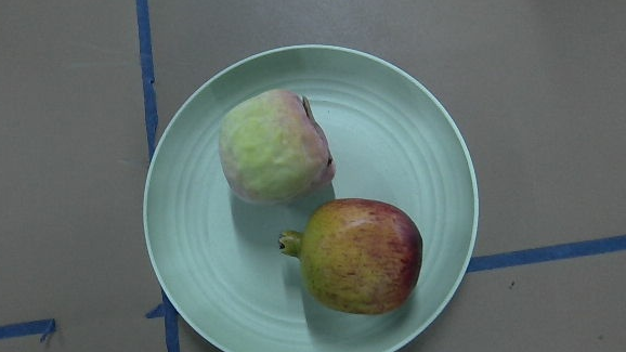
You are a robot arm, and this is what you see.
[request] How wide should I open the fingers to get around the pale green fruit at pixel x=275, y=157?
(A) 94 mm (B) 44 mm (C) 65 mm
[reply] C
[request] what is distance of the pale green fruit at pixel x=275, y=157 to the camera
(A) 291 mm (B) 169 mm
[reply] A
